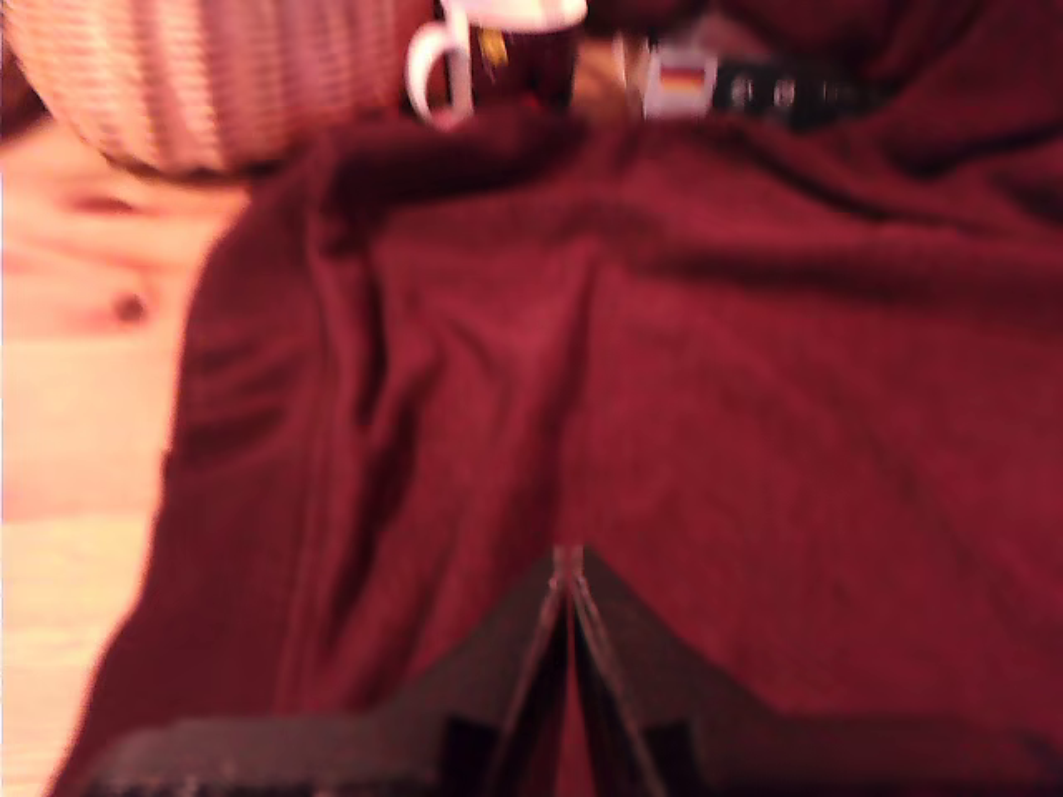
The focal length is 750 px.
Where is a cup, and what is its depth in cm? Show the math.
Pixel: (507, 48)
Edge pixels: (407, 63), (575, 63)
Apparent size = 575 - 407 = 168 px
True size ≈ 9.4 cm
Depth = focal length × true size / apparent size = 750 × 9.4 / 168 = 42.0 cm
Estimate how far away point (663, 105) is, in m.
0.464
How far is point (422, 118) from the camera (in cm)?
41.8
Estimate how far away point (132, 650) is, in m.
0.224
